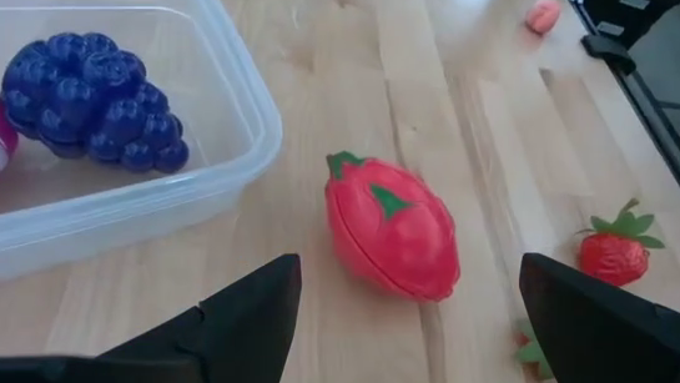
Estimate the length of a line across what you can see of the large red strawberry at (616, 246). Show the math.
Actual span: about 3.9 cm
Endpoints: (579, 263), (645, 234)
Span in the image = sqrt((645 - 579)^2 + (263 - 234)^2) = 72 px
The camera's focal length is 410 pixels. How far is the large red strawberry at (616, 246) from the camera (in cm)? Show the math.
Depth = focal length * actual span / span in the image = 410 * 3.9 / 72 = 22.2 cm
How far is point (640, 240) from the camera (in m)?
0.21
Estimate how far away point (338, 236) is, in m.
0.16
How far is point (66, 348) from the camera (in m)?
0.14
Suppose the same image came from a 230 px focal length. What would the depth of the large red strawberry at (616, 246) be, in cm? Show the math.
Depth = focal length * actual span / span in the image = 230 * 3.9 / 72 = 12.5 cm
